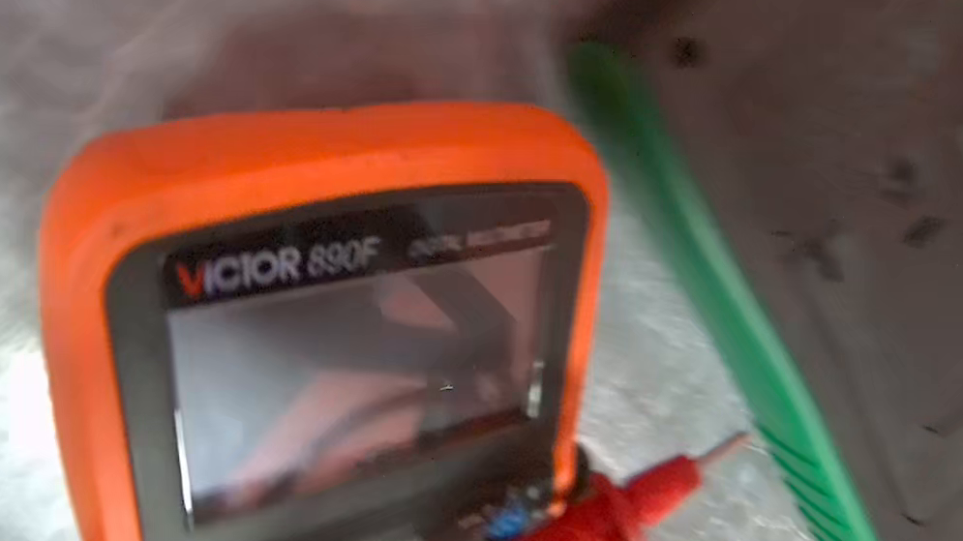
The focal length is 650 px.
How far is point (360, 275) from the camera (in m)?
0.09
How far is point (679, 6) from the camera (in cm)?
11.1
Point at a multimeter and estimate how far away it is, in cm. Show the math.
Position in the image: (324, 284)
Endpoints: (56, 425), (580, 387)
Apparent span = sqrt((580 - 56)^2 + (425 - 387)^2) = 525 px
True span ≈ 7.7 cm
Depth = focal length * true span / apparent span = 650 * 7.7 / 525 = 9.5 cm
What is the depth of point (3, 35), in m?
0.11
